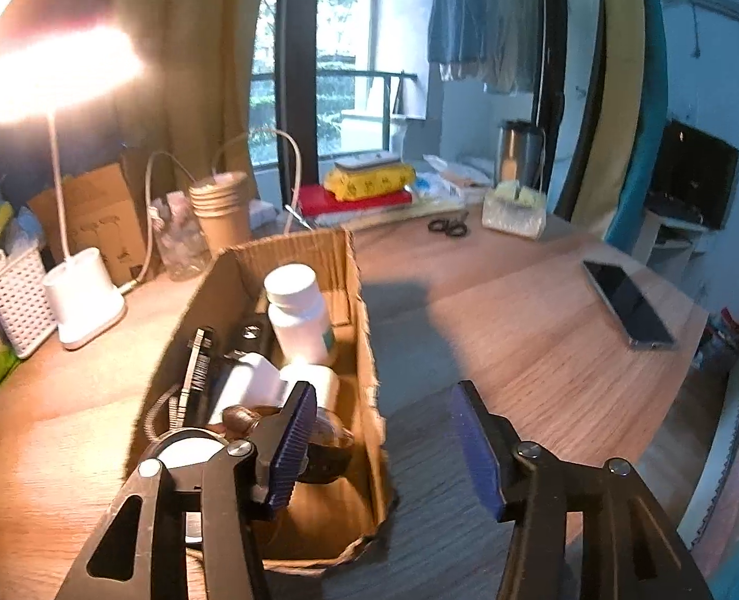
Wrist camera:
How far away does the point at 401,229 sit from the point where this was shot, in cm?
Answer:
46.7
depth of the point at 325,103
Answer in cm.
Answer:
205.2
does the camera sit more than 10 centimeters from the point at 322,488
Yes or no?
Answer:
Yes
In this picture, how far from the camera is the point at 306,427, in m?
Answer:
0.101
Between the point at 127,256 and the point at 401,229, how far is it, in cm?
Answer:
39.8
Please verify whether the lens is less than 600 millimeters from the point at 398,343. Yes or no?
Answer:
Yes
